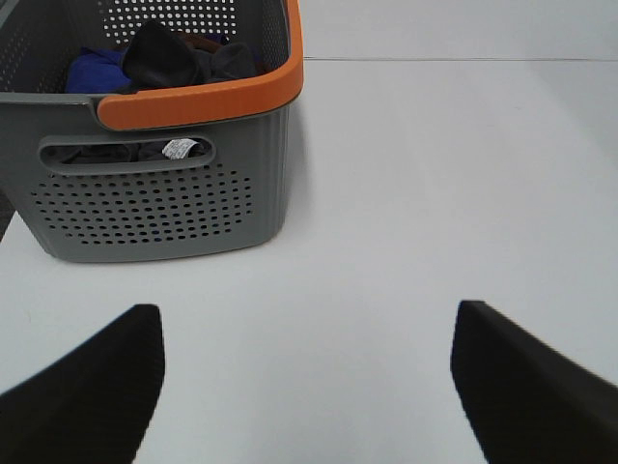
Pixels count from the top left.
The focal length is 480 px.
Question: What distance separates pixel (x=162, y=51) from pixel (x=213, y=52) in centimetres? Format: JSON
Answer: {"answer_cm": 13.6}

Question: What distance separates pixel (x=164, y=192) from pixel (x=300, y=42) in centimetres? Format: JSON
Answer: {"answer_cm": 15.8}

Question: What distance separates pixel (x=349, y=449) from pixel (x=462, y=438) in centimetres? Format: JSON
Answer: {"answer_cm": 8.5}

